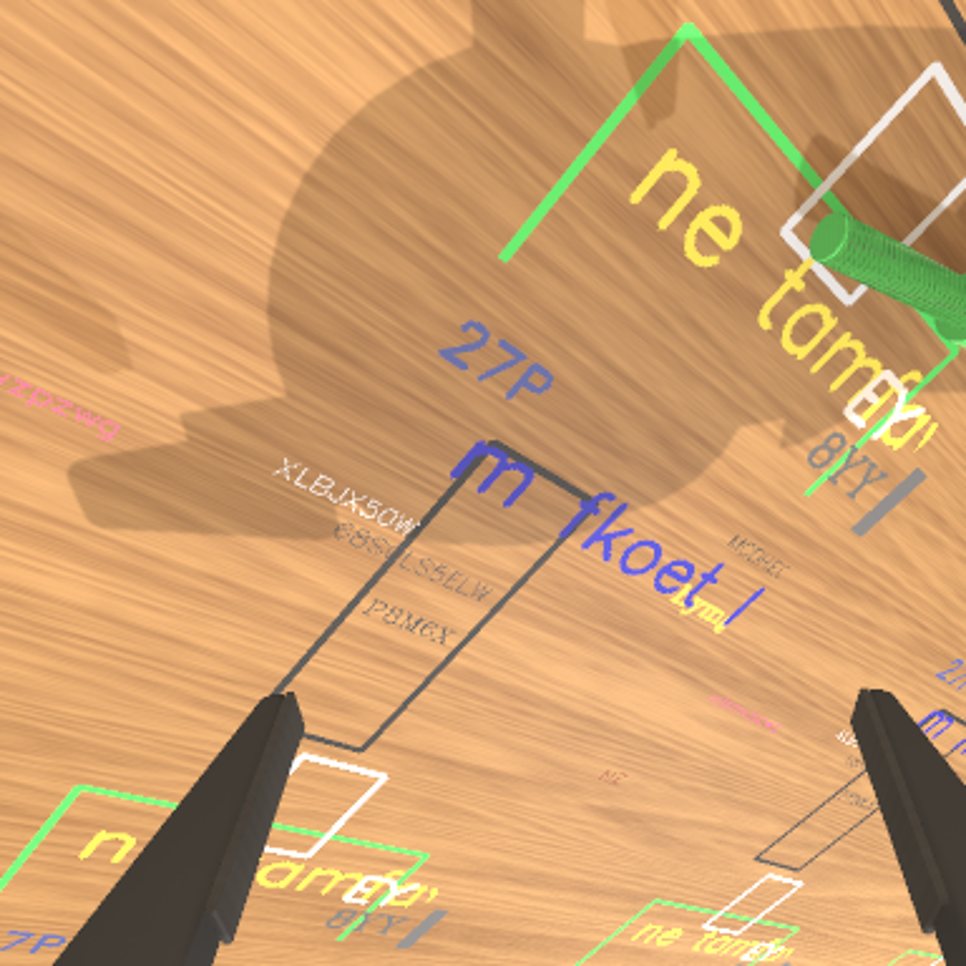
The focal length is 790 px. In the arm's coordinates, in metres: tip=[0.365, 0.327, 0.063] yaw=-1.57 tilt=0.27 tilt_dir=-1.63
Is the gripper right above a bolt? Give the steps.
Bolt: at (921, 283)
Where the gripper would land: (512, 512)
Error right in the image ≈ 0.082 m
Error up in the image ≈ 0.049 m
Image right, in the arm's axes = (cos(yaw), sin(yaw)) = (cos(-1.57), sin(-1.57)) = (0.001, -1.000)
Image up, in the arm's axes = (-sin(yaw), cos(yaw)) = (1.000, 0.001)
Move = error right × image right + error up × image up = 0.082 × (0.001, -1.000) + 0.049 × (1.000, 0.001) = (0.049, -0.082) m
New position = tip + move = (0.365, 0.327) + (0.049, -0.082) = (0.414, 0.245) m
Distance to move = √(0.049² + (-0.082)²) = 0.096 m
Lined up (within 0.02 m)? 0.096 ≥ 0.02, so no
